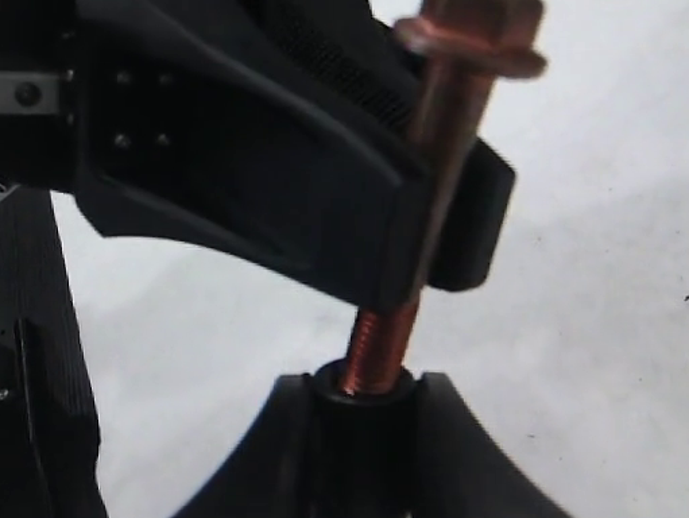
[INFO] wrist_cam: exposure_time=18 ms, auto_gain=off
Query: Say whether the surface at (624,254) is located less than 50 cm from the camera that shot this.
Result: Yes
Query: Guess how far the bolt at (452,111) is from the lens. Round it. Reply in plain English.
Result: The bolt at (452,111) sits about 9 cm away.
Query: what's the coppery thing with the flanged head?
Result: a bolt
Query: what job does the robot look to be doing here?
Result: It looks to be putting a bolt into the open end of a black cylindrical part.
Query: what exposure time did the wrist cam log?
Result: The wrist cam logged an exposure time of 18 ms.
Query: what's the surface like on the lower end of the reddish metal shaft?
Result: ridged with screw threads
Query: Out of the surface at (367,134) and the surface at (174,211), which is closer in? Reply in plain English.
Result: The surface at (367,134) is nearer the lens.
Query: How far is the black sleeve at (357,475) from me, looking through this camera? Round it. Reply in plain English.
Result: Depth: 11 cm.
